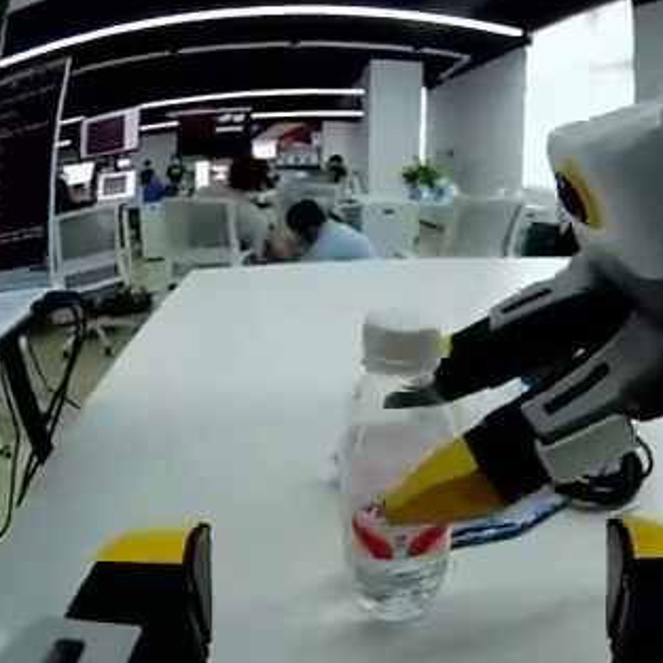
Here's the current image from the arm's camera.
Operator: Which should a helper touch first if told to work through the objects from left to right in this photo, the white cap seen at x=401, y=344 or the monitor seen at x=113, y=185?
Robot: the monitor
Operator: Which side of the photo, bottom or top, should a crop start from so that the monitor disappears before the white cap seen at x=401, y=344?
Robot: top
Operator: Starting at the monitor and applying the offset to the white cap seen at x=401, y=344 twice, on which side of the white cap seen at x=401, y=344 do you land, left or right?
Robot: right
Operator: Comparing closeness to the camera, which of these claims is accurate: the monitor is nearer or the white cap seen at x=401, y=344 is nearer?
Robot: the white cap is nearer
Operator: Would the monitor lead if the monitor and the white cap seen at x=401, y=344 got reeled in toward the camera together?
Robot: no
